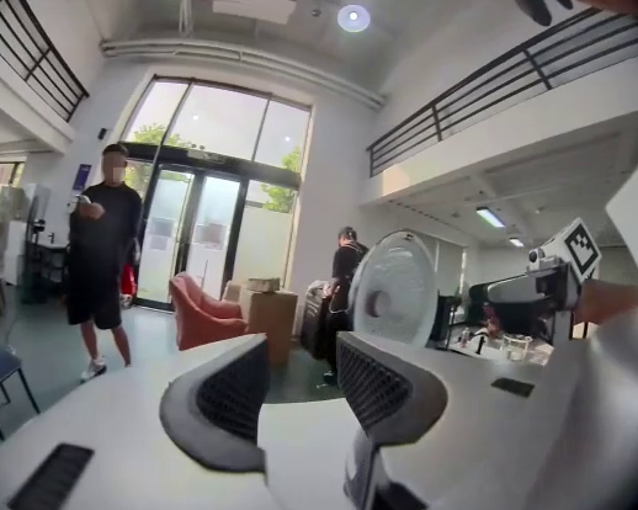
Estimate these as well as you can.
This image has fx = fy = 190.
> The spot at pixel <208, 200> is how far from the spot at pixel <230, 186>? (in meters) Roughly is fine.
0.4 m
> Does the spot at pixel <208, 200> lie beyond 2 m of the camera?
yep
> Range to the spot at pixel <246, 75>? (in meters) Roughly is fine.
2.5 m
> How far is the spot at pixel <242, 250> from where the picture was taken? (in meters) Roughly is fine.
2.9 m
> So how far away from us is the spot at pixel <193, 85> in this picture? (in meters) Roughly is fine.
2.4 m
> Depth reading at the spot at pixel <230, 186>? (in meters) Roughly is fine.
2.8 m
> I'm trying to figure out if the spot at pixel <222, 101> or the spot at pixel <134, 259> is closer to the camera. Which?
the spot at pixel <134, 259>
